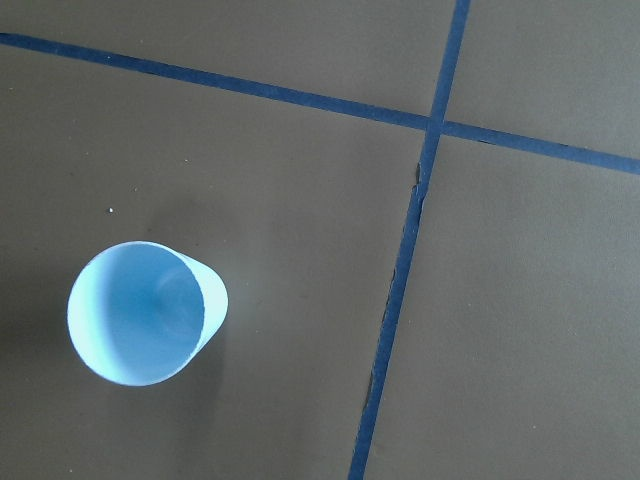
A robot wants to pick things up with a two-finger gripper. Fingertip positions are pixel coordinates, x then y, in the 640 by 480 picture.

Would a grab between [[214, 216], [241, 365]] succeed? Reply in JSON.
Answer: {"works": false, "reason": "slips"}

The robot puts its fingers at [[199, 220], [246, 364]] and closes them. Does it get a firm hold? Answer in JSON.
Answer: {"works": false, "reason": "slips"}

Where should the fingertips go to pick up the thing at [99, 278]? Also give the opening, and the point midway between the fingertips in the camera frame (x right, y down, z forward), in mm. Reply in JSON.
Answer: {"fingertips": [[139, 235], [173, 382]], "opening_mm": 90, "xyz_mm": [-98, 42, 275]}

